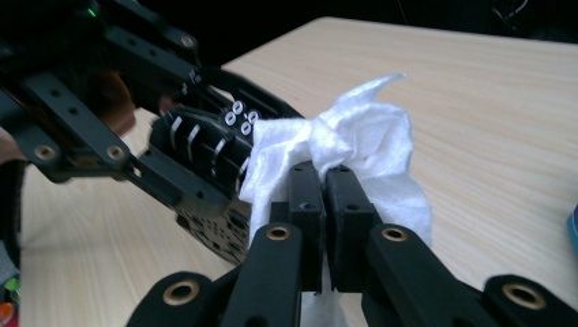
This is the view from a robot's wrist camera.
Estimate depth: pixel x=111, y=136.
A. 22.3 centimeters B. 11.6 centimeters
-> B.
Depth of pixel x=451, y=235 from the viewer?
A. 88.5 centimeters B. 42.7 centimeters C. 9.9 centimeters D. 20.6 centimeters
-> D.
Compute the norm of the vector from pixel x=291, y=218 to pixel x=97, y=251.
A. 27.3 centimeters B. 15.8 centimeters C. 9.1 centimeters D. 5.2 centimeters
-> A.
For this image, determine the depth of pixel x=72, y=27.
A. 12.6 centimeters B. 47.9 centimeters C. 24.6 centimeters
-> A.
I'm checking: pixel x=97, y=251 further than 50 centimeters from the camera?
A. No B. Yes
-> A.
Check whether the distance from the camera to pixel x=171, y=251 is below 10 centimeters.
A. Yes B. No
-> B.
